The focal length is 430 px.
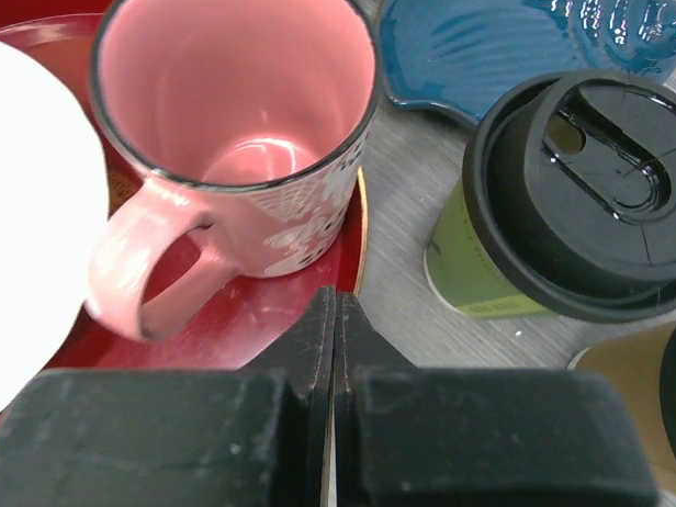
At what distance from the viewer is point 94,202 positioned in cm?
19.7

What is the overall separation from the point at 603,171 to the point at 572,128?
0.054ft

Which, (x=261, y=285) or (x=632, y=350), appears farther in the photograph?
(x=261, y=285)

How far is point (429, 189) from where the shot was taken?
0.259m

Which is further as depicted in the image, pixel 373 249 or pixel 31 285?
pixel 373 249

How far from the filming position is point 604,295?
126 mm

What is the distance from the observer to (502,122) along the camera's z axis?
0.139 meters

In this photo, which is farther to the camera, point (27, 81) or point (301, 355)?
point (27, 81)

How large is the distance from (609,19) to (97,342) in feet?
1.196

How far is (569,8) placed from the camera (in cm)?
27.8

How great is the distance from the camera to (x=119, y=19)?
129mm

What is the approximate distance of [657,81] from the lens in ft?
0.843

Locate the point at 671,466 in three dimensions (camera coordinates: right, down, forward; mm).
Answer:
(123, 79, 156)

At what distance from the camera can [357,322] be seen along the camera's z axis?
111 mm

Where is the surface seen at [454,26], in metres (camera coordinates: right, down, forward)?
(0.074, -0.144, 0.270)

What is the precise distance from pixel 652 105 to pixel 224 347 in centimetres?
20.4

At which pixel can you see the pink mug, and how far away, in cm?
[236,121], 21.5 cm

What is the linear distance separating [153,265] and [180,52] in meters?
0.083
